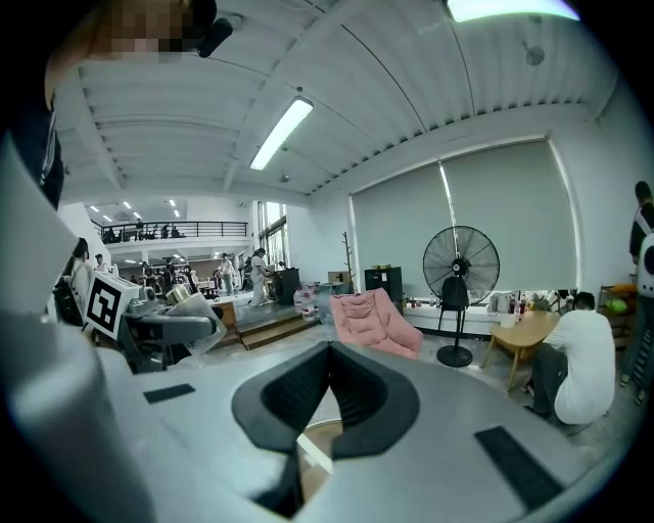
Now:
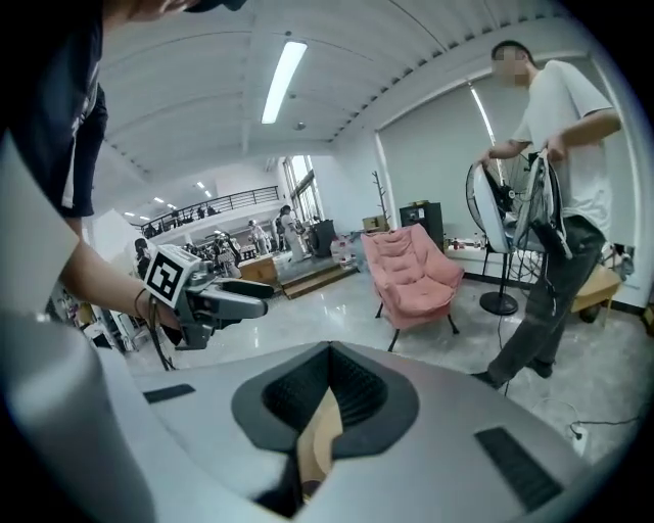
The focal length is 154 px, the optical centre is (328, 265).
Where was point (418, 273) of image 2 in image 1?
[381, 334]
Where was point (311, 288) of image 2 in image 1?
[271, 339]
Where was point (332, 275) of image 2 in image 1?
[294, 326]
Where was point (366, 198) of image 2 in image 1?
[333, 254]
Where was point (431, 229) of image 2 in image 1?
[392, 289]
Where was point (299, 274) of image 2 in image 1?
[259, 321]
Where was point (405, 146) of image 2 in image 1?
[374, 212]
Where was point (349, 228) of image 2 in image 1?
[314, 279]
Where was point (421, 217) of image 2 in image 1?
[384, 280]
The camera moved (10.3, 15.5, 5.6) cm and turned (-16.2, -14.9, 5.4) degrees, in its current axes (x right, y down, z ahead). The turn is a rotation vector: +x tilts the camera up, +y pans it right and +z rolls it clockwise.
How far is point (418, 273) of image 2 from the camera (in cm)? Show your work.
In image 1: (381, 334)
Lens distortion: too large to triangulate
Depth: about 128.9 cm
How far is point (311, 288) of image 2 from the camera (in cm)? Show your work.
In image 1: (271, 339)
Lens distortion: too large to triangulate
Depth: about 270.1 cm
